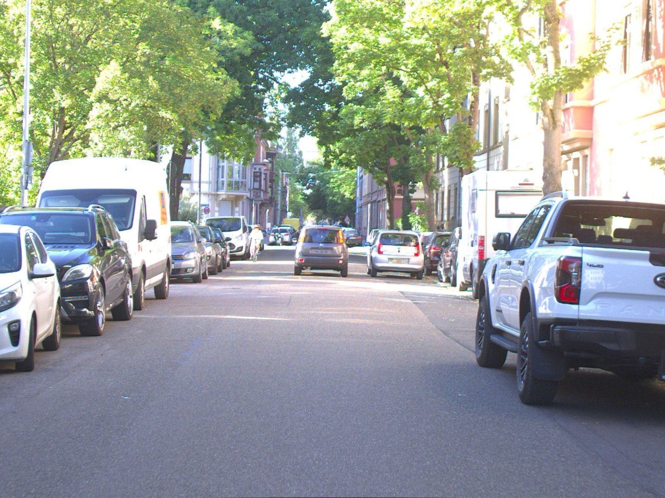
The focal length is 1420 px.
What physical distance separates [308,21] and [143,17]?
2656 cm

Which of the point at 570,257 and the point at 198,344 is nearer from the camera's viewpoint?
the point at 570,257

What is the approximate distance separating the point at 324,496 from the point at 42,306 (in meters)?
7.01

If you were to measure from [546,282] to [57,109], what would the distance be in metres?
30.5

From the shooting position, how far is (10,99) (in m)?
41.5

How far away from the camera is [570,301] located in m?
11.1

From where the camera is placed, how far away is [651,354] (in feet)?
36.3

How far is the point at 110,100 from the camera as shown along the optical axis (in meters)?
39.8

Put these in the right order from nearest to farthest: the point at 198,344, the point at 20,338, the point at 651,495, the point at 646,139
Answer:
the point at 651,495, the point at 20,338, the point at 198,344, the point at 646,139

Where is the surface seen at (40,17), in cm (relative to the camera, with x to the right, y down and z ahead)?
(-842, -663, 4094)

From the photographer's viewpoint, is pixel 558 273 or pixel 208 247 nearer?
pixel 558 273

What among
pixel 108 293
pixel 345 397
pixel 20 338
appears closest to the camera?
pixel 345 397

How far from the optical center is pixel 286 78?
7778cm

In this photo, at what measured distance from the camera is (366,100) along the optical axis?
7056 centimetres

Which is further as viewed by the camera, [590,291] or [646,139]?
[646,139]

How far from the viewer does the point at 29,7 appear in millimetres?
40615

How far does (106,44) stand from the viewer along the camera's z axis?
159ft

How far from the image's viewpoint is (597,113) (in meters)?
39.3

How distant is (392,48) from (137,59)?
24.9 ft

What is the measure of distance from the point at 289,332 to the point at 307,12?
5241 centimetres

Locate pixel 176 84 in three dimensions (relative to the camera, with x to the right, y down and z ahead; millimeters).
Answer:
(-4369, -4565, 39697)

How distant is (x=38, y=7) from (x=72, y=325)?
24730 mm

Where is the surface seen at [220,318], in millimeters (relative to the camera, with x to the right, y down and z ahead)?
(-1731, 1062, 21939)
